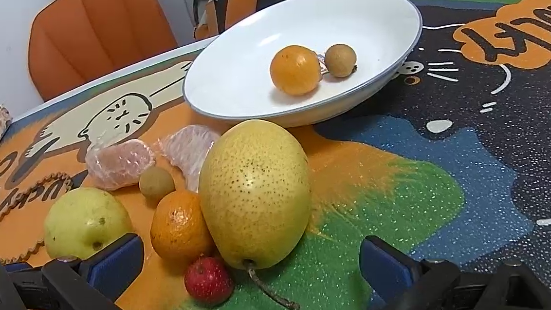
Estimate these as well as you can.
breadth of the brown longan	2.6 centimetres.
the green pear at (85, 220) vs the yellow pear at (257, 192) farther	The green pear.
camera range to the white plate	33.2 centimetres.
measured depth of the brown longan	26.9 centimetres.
